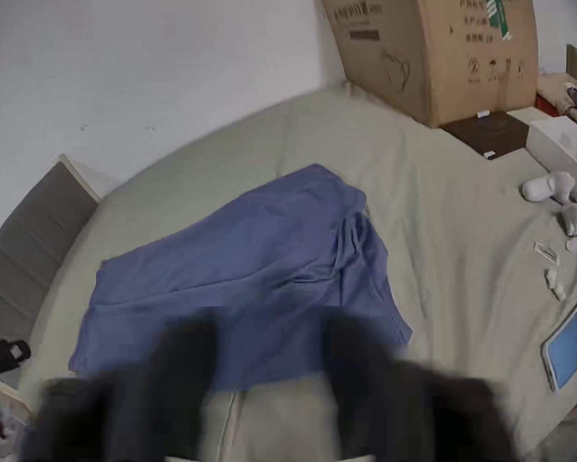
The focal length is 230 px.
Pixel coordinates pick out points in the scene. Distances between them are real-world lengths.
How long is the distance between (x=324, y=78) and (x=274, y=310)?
99.1cm

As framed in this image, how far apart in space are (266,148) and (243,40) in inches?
21.76

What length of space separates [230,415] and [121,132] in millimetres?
1222

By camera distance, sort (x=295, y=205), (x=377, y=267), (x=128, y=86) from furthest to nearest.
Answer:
(x=128, y=86)
(x=295, y=205)
(x=377, y=267)

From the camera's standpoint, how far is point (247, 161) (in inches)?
23.52

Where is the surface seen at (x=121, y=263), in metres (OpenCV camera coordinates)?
(-0.439, 0.093, 0.486)

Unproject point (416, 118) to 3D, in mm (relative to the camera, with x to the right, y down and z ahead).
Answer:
(344, -287, 490)

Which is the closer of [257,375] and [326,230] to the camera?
[257,375]

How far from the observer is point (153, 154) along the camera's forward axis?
38.22 inches

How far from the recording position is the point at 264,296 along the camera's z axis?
11.96 inches

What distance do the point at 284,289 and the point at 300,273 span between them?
0.031 m

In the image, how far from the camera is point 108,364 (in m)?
0.281

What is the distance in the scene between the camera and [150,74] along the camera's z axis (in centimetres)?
69.8

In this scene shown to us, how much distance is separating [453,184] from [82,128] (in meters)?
1.488

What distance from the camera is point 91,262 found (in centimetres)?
57.0

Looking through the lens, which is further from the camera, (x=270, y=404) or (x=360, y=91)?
(x=360, y=91)

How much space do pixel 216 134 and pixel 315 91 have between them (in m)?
0.468

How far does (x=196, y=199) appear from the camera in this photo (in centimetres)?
55.8

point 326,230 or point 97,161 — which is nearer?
point 326,230

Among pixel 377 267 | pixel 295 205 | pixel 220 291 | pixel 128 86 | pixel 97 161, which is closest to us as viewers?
pixel 377 267

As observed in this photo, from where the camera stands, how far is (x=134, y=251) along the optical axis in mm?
502

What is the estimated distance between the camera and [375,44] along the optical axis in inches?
18.97

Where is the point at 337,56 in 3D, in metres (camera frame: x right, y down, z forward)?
(0.237, -0.760, 0.791)
